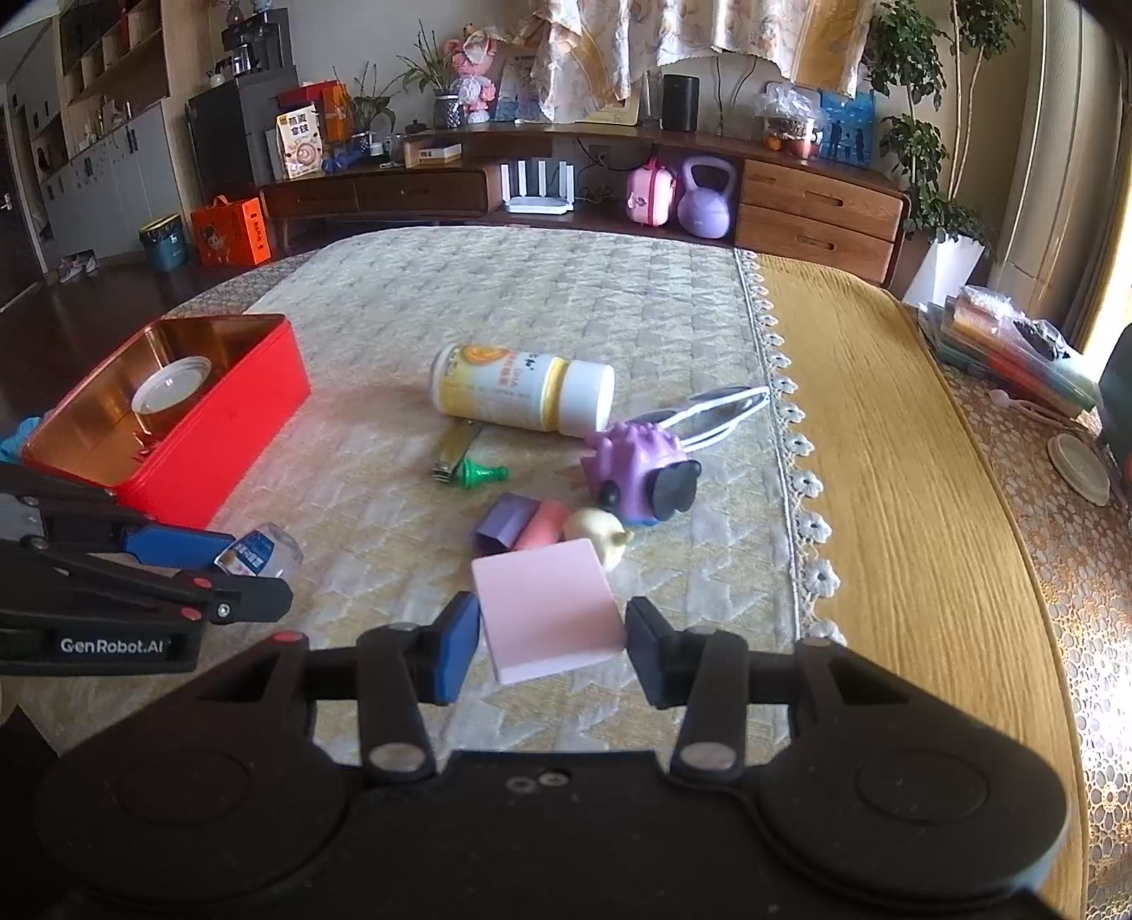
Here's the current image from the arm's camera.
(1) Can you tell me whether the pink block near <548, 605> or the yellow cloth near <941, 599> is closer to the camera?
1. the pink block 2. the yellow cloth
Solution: 1.
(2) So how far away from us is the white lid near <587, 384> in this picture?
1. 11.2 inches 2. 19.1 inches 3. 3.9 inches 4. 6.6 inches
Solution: 1.
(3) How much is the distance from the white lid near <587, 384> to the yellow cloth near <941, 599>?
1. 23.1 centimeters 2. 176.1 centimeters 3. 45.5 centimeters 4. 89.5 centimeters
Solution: 1.
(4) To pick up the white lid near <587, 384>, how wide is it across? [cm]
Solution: 2.9 centimeters.
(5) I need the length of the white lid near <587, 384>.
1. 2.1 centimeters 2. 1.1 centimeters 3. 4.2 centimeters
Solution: 3.
